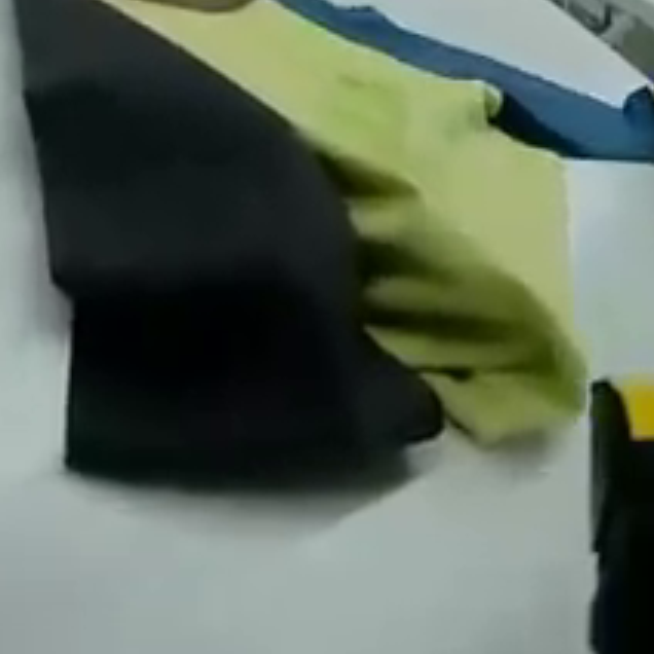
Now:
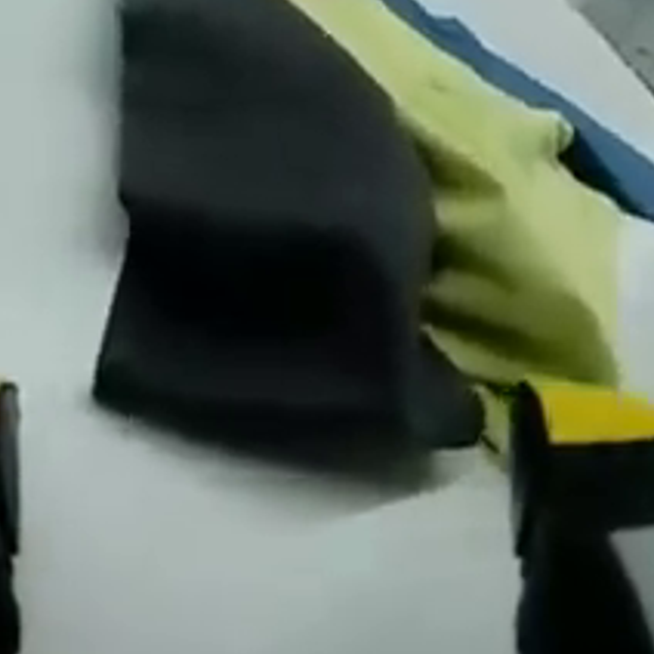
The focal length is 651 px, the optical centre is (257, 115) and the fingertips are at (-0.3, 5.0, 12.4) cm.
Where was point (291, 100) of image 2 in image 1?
[194, 148]
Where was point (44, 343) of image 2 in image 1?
[10, 428]
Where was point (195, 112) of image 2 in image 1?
[109, 182]
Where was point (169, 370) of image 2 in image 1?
[132, 429]
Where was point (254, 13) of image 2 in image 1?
[148, 66]
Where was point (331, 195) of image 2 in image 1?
[246, 234]
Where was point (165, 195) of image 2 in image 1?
[95, 268]
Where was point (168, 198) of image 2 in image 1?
[98, 270]
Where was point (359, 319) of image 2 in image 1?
[295, 343]
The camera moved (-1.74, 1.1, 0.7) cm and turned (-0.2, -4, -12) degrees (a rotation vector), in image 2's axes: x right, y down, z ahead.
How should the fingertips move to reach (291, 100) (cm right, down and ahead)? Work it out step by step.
Match in image 1: (194, 148)
Lens distortion: small
Corrected for the turn = (194, 148) rotated by (0.2, 4, 12) degrees = (234, 137)
Disparity in x = 234 - 291 = -57 px
Pixels from centre = 234 - 257 = -23 px
Depth = (focal length · move right - pixels from centre · move ahead) / disparity = (651 · (-1.74) - (-23) · 0.7) / (-57) = (-1132.74 - (-16.1)) / (-57) = -1116.64 / (-57) = 19.6 cm
Right of the camera = (x - centre x) · depth / focal length = (291 - 257) · 19.6 / 651 = 1.0 cm
Down from the camera = (y - centre y) · depth / focal length = (100 - 115) · 19.6 / 651 = -0.5 cm
Offset = (right, down, depth) - fingertips = (1.0, -0.5, 19.6) - (-0.3, 5.0, 12.4) = (1.3, -5.5, 7.2) cm
Between the fingers? no
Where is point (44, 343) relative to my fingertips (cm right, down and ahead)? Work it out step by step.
Match in image 1: (10, 428)
Lens distortion: too large to triangulate
Depth ≈ 13.9 cm
Right of the camera ≈ -4.9 cm
Down from the camera ≈ 5.3 cm
Offset = (right, down, depth) - fingertips = (-4.9, 5.3, 13.9) - (-0.3, 5.0, 12.4) = (-4.6, 0.3, 1.5) cm
Between the fingers? maybe
